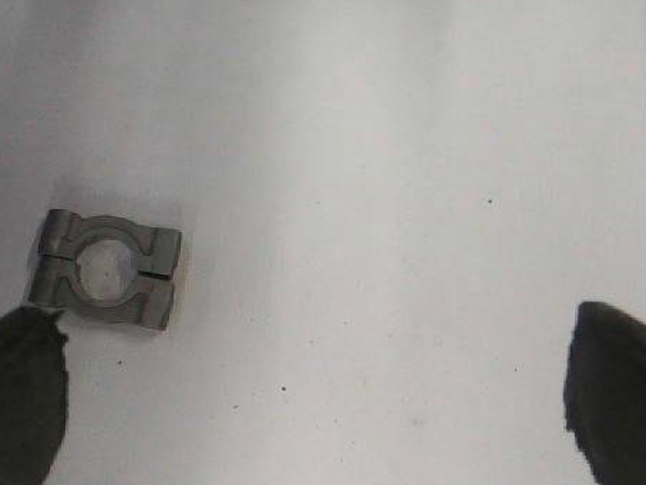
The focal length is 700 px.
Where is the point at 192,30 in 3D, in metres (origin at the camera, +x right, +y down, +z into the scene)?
(-0.058, -0.095, 0.306)

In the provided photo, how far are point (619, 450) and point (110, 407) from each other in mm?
218

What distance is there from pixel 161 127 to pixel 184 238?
0.162ft

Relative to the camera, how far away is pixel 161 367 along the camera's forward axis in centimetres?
27.6

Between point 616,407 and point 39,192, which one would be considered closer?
point 616,407

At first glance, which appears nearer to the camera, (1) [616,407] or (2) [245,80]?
(1) [616,407]

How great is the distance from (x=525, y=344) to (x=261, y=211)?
0.411 ft

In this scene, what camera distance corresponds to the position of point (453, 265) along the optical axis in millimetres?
303

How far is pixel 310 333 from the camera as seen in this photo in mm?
288

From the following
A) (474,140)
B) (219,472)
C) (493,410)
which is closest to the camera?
(219,472)

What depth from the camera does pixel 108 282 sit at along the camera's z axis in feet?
0.90

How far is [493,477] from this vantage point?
0.29 metres

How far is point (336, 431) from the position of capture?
0.927ft

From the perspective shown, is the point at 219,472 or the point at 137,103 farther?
the point at 137,103

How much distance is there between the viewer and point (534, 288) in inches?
12.09

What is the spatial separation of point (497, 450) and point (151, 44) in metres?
0.22

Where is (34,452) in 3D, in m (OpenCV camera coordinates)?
(-0.036, 0.026, 0.089)

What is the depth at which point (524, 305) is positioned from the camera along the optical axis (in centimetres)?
30.5

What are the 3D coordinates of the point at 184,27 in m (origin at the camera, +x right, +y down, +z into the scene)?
(-0.062, -0.096, 0.305)

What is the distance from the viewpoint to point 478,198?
1.021 ft

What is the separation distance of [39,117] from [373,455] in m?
0.19

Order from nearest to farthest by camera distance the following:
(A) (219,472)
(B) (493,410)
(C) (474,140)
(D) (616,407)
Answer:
(D) (616,407) → (A) (219,472) → (B) (493,410) → (C) (474,140)

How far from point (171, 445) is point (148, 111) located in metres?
0.14
